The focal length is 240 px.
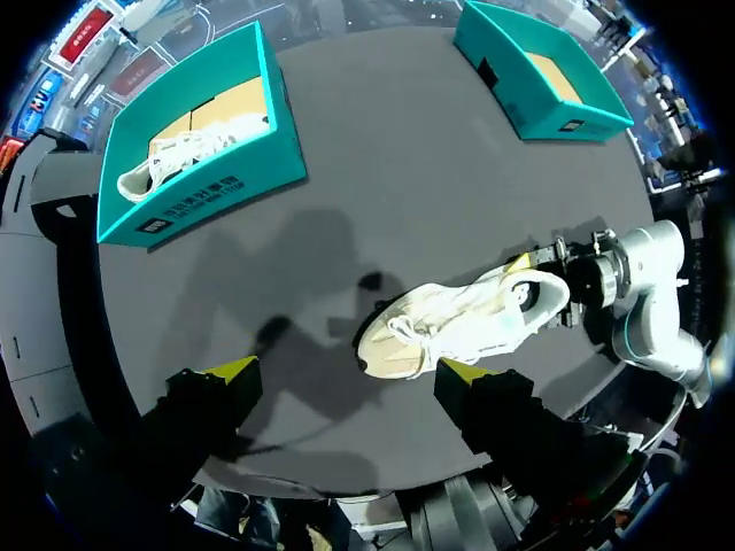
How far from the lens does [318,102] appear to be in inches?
13.71

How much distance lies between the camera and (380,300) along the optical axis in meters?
0.34

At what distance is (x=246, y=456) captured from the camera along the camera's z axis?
359 millimetres

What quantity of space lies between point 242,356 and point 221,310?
85 mm

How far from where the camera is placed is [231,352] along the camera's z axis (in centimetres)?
35.8

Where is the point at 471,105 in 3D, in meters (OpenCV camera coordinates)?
(0.211, -0.313, 0.334)

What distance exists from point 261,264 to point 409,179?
0.26 meters

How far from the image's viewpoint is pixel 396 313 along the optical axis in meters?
0.30

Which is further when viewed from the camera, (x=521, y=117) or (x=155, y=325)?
(x=155, y=325)

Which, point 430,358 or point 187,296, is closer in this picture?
point 430,358

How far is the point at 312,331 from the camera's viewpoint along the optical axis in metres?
0.35

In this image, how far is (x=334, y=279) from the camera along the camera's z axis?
13.71 inches

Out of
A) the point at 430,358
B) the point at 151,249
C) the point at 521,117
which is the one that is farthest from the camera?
the point at 151,249

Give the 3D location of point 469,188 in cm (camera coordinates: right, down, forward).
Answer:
(17.5, -13.3, 33.7)

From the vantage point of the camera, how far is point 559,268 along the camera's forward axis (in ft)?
0.88

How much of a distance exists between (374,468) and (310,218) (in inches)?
18.08

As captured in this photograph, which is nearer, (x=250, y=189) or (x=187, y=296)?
(x=250, y=189)

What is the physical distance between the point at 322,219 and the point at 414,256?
0.14 m

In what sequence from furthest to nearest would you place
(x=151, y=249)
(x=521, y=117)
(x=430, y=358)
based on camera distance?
(x=151, y=249)
(x=521, y=117)
(x=430, y=358)

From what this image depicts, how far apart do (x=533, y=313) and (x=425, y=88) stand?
1.376 feet

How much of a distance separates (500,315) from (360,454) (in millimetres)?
337

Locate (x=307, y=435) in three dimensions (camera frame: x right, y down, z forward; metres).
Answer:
(-0.088, 0.285, 0.352)

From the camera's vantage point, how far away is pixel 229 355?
35.8cm
